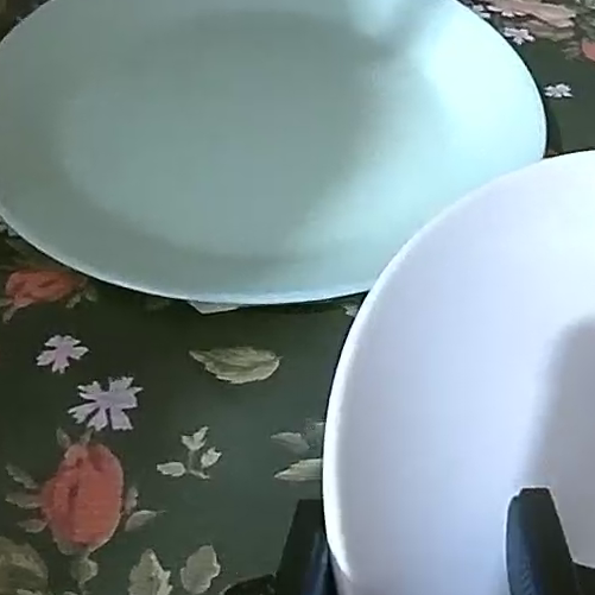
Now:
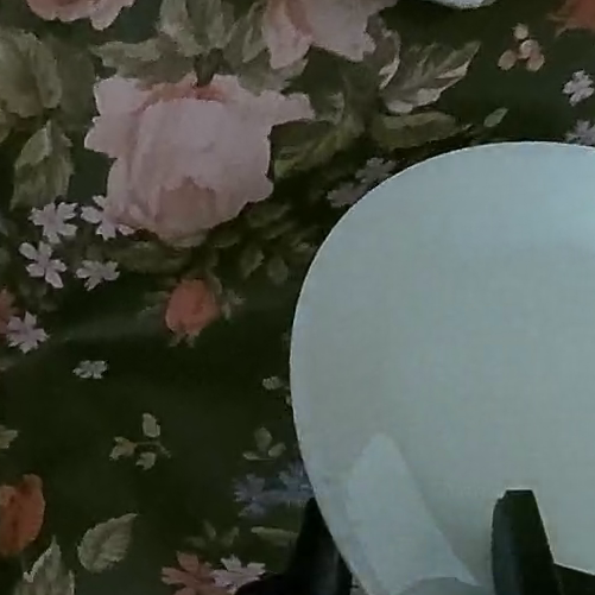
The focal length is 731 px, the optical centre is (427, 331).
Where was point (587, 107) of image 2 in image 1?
out of view
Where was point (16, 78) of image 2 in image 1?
out of view
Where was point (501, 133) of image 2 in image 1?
out of view
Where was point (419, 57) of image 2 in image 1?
out of view
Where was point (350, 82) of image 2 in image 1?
out of view
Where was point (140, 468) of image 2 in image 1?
out of view
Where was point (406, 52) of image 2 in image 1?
out of view
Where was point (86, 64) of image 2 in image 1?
out of view
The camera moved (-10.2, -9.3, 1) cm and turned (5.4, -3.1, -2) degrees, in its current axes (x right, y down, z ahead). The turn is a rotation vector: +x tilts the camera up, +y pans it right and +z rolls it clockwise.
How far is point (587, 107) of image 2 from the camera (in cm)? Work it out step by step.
In image 1: out of view, so can't triangulate
Estimated depth ≈ 23.0 cm
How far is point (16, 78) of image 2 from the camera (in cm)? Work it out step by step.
In image 1: out of view, so can't triangulate
Estimated depth ≈ 16.2 cm
